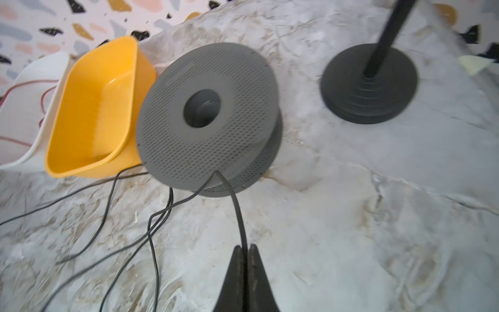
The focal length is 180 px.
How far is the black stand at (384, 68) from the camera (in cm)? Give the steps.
Real size ≈ 9.7 cm
Opposite edges: (363, 44), (412, 98)
Size in the image = sqrt((412 - 363)^2 + (98 - 44)^2) = 73 px
Depth = focal length * real size / size in the image = 180 * 9.7 / 73 = 23.9 cm
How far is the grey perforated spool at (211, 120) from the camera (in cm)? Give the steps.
Real size ≈ 19.4 cm
Opposite edges: (192, 191), (233, 43)
Size in the image = sqrt((233 - 192)^2 + (191 - 43)^2) = 154 px
Depth = focal length * real size / size in the image = 180 * 19.4 / 154 = 22.7 cm
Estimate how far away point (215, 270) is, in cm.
22.2
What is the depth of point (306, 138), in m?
0.243
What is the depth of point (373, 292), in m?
0.177
